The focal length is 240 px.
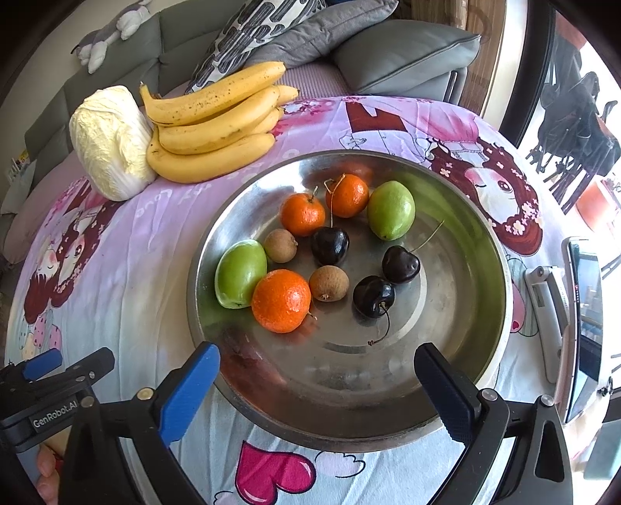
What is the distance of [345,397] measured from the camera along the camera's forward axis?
0.141 metres

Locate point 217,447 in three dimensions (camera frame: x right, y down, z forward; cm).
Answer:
(-6.7, 11.9, 12.2)

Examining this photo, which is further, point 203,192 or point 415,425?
point 203,192

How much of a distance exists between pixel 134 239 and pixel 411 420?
31.4 cm

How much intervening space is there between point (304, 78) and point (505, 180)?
0.451 m

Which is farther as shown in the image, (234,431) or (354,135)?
(354,135)

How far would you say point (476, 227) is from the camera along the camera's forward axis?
162mm

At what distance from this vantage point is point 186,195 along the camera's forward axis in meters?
0.244

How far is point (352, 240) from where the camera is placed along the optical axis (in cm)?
19.6

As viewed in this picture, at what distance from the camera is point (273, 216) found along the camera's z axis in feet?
0.680

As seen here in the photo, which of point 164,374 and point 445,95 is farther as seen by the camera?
point 445,95

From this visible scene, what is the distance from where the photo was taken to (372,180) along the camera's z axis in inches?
8.28

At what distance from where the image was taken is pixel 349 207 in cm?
18.4

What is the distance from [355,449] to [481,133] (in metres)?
0.439

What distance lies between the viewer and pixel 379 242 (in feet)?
0.631

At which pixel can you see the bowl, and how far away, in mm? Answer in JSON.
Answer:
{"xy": [466, 218], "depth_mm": 169}

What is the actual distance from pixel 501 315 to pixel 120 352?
0.316 m

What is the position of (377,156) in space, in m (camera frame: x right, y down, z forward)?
(0.058, -0.109, 0.198)
